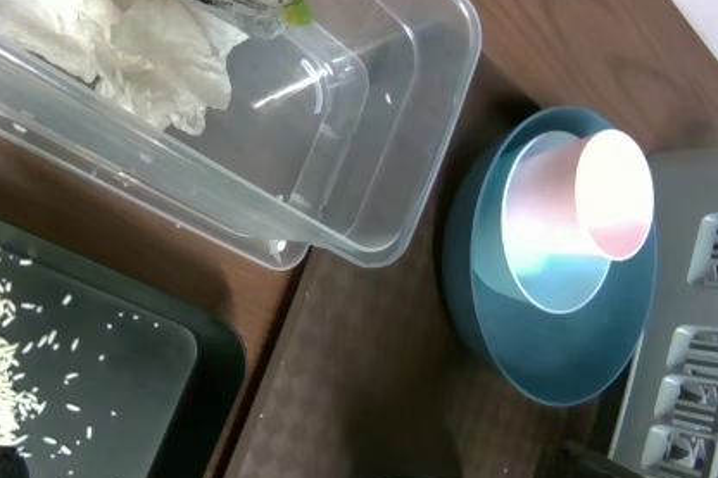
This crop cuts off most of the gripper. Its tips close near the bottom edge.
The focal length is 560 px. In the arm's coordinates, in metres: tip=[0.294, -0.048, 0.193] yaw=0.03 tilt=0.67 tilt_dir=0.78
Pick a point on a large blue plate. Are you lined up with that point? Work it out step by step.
Large blue plate: pixel (561, 354)
Spot straight below the gripper: (67, 336)
Offset right in the image ~ 0.341 m
Offset up in the image ~ -0.027 m
Image right, in the arm's axes = (cos(yaw), sin(yaw)) = (cos(0.03), sin(0.03)) = (1.000, 0.030)
Image up, in the arm's axes = (-sin(yaw), cos(yaw)) = (-0.030, 1.000)
Move = offset right * image right + offset up * image up = 0.341 * (1.000, 0.030) + (-0.027) * (-0.030, 1.000) = (0.342, -0.017) m
New position = tip + move = (0.294, -0.048) + (0.342, -0.017) = (0.636, -0.065) m
Length of the move = sqrt(0.342**2 + (-0.017)**2) = 0.342 m
Lined up (within 0.02 m)? 0.342 >= 0.02, so no
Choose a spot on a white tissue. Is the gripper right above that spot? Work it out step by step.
White tissue: pixel (113, 26)
Spot straight below the gripper: (67, 336)
Offset right in the image ~ 0.011 m
Offset up in the image ~ 0.137 m
Image right, in the arm's axes = (cos(yaw), sin(yaw)) = (cos(0.03), sin(0.03)) = (1.000, 0.030)
Image up, in the arm's axes = (-sin(yaw), cos(yaw)) = (-0.030, 1.000)
Move = offset right * image right + offset up * image up = 0.011 * (1.000, 0.030) + 0.137 * (-0.030, 1.000) = (0.007, 0.137) m
New position = tip + move = (0.294, -0.048) + (0.007, 0.137) = (0.301, 0.089) m
Length of the move = sqrt(0.007**2 + 0.137**2) = 0.137 m
Lined up (within 0.02 m)? 0.137 >= 0.02, so no
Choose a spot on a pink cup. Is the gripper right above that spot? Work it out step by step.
Pink cup: pixel (580, 199)
Spot straight below the gripper: (67, 336)
Offset right in the image ~ 0.254 m
Offset up in the image ~ 0.075 m
Image right, in the arm's axes = (cos(yaw), sin(yaw)) = (cos(0.03), sin(0.03)) = (1.000, 0.030)
Image up, in the arm's axes = (-sin(yaw), cos(yaw)) = (-0.030, 1.000)
Move = offset right * image right + offset up * image up = 0.254 * (1.000, 0.030) + 0.075 * (-0.030, 1.000) = (0.252, 0.083) m
New position = tip + move = (0.294, -0.048) + (0.252, 0.083) = (0.546, 0.035) m
Length of the move = sqrt(0.252**2 + 0.083**2) = 0.265 m
Lined up (within 0.02 m)? 0.265 >= 0.02, so no
